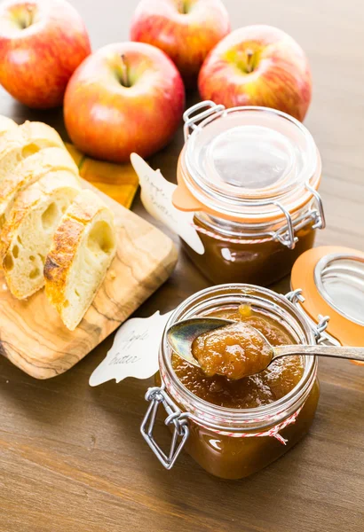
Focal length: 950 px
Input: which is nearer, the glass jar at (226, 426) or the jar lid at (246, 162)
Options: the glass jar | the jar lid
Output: the glass jar
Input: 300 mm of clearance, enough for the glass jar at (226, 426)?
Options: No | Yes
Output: Yes
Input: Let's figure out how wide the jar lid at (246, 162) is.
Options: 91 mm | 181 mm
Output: 91 mm
